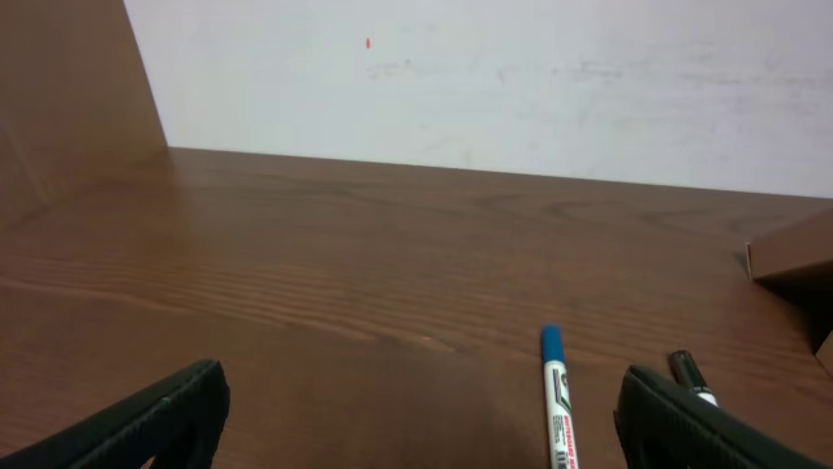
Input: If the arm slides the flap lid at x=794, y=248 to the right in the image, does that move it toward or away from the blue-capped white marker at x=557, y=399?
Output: Away from.
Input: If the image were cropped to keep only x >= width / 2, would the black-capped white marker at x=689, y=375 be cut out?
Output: No.
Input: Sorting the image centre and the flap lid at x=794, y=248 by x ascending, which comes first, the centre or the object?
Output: The centre.
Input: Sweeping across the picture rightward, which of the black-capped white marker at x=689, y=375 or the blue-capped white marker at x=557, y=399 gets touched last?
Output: The black-capped white marker.
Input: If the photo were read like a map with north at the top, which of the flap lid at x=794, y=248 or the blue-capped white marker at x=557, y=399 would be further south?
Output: The blue-capped white marker.
